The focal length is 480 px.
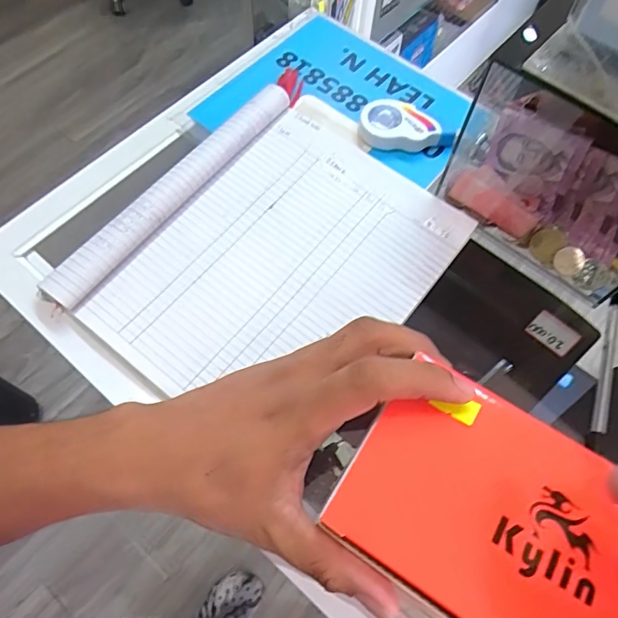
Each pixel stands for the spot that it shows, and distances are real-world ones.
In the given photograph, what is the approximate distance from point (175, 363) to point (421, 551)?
0.193 meters

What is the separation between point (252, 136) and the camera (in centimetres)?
40.5

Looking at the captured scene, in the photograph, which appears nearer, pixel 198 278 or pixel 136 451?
pixel 136 451

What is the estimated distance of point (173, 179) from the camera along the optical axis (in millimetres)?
371

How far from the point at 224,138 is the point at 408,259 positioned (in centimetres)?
17.7

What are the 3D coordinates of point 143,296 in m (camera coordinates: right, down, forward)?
(-0.118, -0.009, 0.344)

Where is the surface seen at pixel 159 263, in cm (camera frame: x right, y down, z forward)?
(-11.1, -3.4, 35.8)

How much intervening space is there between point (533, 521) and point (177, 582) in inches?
47.41

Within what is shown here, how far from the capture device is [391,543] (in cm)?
20.7

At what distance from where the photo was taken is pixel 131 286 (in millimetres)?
349

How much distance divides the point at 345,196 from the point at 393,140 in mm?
77

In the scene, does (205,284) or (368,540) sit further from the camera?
(205,284)

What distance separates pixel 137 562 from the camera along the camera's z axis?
1.198 meters

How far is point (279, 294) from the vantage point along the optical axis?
35.0 cm

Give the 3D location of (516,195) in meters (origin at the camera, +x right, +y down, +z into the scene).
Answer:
(0.165, -0.090, 0.384)

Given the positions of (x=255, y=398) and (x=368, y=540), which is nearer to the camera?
(x=368, y=540)

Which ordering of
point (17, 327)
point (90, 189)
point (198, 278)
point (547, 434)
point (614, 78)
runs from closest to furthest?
1. point (547, 434)
2. point (614, 78)
3. point (198, 278)
4. point (90, 189)
5. point (17, 327)

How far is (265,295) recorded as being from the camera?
0.348 meters

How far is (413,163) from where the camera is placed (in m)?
0.418

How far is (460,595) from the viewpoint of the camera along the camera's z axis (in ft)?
0.651

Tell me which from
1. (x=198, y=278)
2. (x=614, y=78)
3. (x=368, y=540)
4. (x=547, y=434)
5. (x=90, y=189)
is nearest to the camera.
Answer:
(x=368, y=540)

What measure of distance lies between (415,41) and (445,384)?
57.21 inches

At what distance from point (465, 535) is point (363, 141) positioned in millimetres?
324
